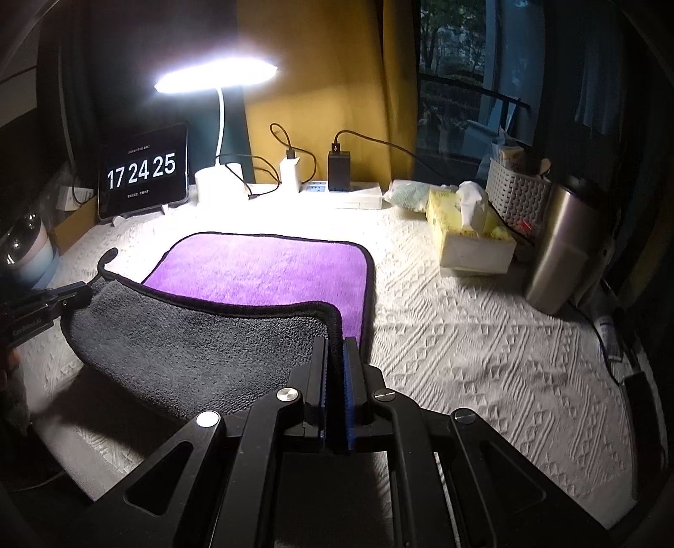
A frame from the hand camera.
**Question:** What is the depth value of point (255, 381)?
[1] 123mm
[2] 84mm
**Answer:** 1

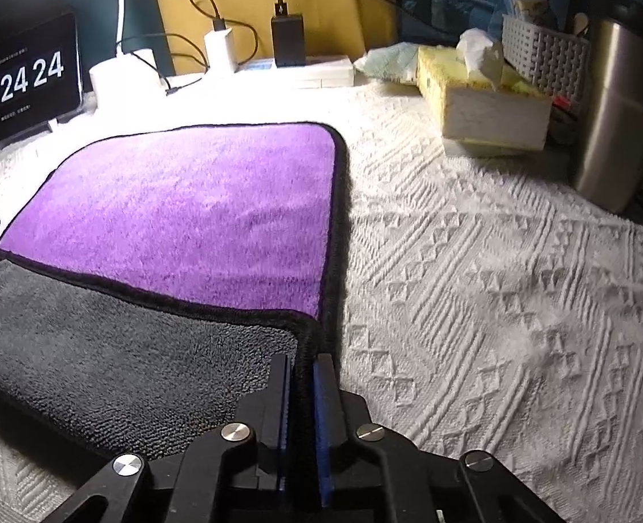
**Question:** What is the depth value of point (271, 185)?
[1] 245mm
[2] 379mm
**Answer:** 1

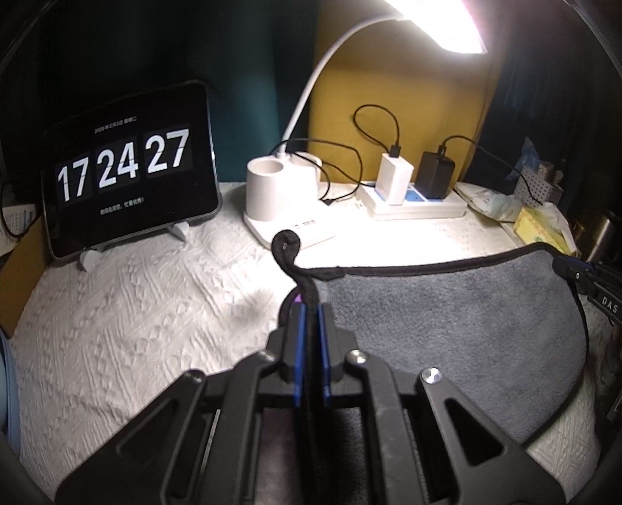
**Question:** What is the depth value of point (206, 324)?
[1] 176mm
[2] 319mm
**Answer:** 1

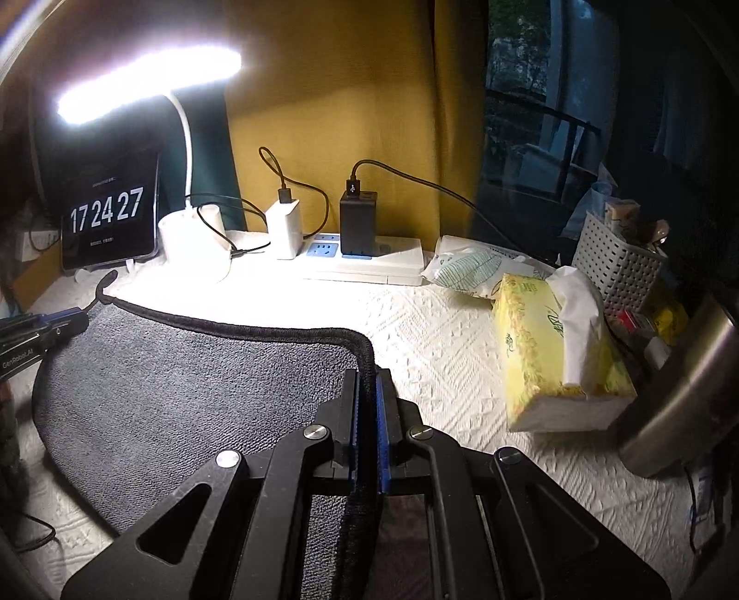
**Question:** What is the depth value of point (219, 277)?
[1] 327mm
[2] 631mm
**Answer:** 1

